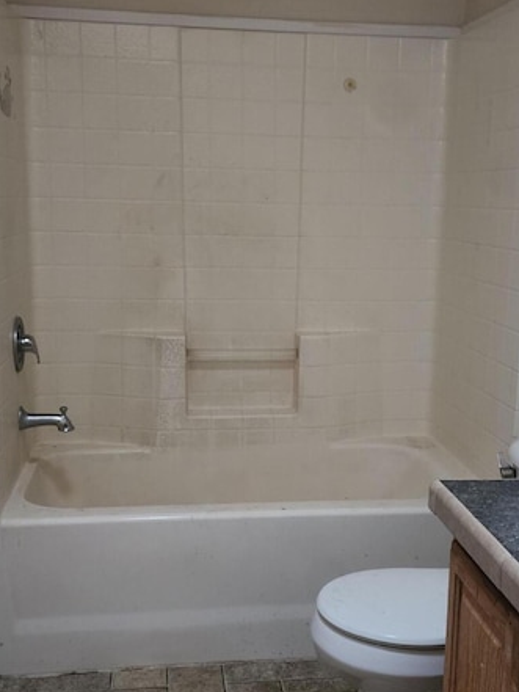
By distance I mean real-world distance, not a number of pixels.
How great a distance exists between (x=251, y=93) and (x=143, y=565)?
1.78 metres

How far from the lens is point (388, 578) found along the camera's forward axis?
7.11 feet

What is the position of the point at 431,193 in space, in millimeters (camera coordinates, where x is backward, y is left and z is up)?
(-3387, -677, 592)

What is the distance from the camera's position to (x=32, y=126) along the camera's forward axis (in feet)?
10.5

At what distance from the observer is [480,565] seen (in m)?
1.33

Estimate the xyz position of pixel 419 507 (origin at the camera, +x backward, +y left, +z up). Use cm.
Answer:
(-260, -49, -49)

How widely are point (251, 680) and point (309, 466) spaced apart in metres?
1.06

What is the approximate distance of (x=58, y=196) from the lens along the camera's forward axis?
3251 millimetres

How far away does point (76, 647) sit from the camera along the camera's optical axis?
250 centimetres

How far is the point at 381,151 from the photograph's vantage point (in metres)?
3.35

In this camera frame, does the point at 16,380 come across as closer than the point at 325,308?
Yes

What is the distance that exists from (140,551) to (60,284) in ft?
3.99

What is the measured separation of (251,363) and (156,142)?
2.98 feet

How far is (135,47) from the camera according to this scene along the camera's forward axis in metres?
3.20

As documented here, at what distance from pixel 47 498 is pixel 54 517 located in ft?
1.72

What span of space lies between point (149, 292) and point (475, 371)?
49.6 inches

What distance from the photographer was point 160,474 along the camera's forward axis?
10.7 feet

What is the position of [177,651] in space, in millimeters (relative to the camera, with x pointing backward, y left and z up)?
(-2549, 243, -915)

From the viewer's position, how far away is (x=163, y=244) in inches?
131

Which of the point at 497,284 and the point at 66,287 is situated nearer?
the point at 497,284

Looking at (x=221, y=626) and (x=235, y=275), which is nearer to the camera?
(x=221, y=626)
